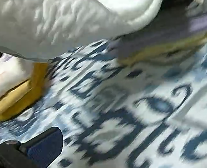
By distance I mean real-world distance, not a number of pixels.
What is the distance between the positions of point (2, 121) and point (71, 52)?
0.987ft

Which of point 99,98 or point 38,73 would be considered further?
point 38,73

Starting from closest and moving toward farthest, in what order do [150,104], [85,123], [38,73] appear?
[150,104] < [85,123] < [38,73]

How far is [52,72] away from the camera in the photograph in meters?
0.70

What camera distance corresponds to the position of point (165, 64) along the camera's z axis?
17.68 inches

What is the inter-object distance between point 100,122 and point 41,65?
333 millimetres

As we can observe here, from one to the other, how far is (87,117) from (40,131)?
13.3 centimetres

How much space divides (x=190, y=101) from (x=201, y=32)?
13.8 cm

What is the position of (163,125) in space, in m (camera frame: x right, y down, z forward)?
(0.092, 0.065, 0.356)

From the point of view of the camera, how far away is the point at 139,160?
33.6 centimetres

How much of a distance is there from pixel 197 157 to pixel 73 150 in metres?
0.23

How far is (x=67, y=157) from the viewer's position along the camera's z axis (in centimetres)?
42.2

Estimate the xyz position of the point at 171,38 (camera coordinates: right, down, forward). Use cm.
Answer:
(12.8, -8.7, 43.2)

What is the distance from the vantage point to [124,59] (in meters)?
0.50

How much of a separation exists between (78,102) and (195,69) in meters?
0.26

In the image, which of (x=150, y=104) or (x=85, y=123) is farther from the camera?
(x=85, y=123)

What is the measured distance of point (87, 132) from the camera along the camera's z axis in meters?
0.44

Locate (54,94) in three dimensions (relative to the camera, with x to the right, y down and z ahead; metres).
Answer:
(-0.126, 0.026, 0.602)

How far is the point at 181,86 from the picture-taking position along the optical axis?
0.39 metres

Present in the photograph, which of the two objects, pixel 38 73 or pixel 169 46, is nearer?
pixel 169 46

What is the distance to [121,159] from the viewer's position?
1.172ft

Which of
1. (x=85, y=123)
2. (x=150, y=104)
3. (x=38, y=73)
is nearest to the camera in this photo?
(x=150, y=104)

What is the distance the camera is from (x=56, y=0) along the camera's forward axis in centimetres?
24.4
